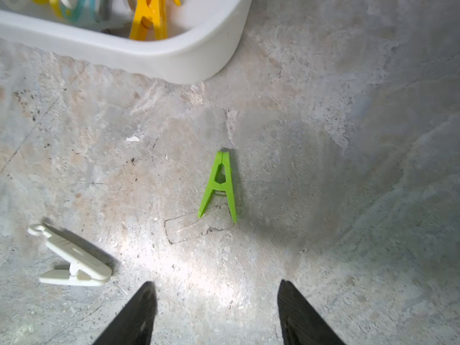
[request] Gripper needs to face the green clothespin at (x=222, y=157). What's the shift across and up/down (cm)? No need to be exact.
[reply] 1 right, 3 up
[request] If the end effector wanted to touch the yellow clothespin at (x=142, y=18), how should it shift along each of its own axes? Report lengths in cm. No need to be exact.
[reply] 5 left, 12 up, 12 forward
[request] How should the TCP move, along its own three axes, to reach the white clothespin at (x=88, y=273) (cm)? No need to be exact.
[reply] 10 left, 4 down, 5 forward
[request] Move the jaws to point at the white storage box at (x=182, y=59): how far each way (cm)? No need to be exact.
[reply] 2 left, 9 up
